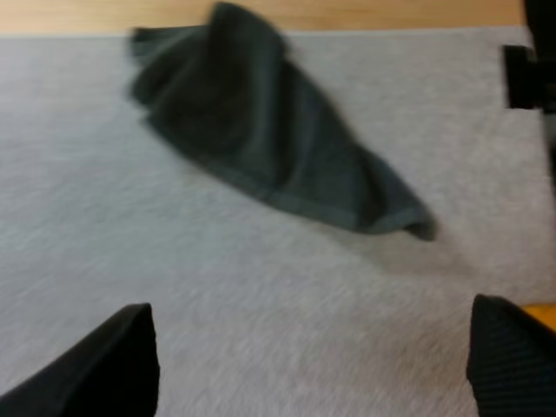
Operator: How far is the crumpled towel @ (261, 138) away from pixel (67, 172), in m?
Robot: Approximately 0.173 metres.
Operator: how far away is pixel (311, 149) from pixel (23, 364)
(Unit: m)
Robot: It comes to 0.266 metres.
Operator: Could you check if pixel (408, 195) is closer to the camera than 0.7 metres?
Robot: yep
